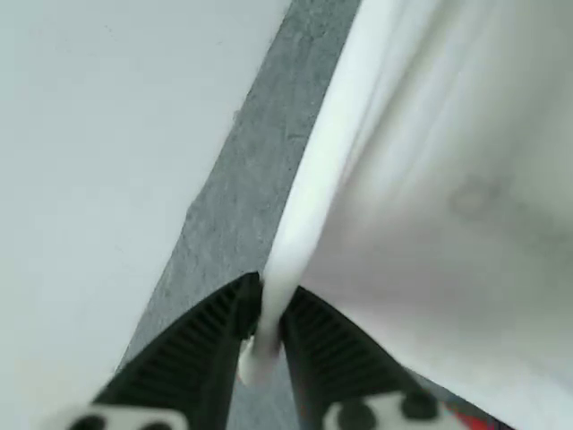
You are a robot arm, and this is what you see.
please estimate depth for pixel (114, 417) Approximately 0.072 m.
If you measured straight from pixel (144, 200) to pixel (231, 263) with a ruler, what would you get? Approximately 0.111 m.
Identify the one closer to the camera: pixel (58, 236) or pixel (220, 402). Pixel (220, 402).
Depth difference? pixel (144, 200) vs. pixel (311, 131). Approximately 0.078 m.
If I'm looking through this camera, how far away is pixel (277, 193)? Approximately 0.335 m.
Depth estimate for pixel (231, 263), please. Approximately 0.364 m.
